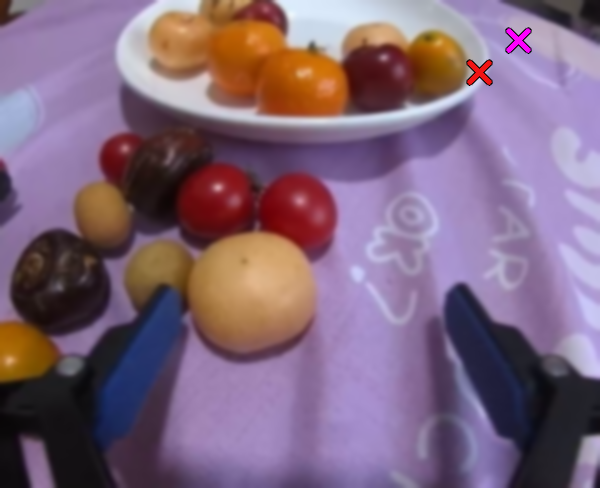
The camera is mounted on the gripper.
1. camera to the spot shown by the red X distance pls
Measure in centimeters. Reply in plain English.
The range from the camera to the spot shown by the red X is 18.5 cm.
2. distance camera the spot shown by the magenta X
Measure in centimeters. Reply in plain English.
In this image, the depth of the spot shown by the magenta X is roughly 29.9 cm.
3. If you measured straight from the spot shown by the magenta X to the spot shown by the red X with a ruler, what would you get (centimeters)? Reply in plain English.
The straight-line distance between the spot shown by the magenta X and the spot shown by the red X is 19.9 cm.
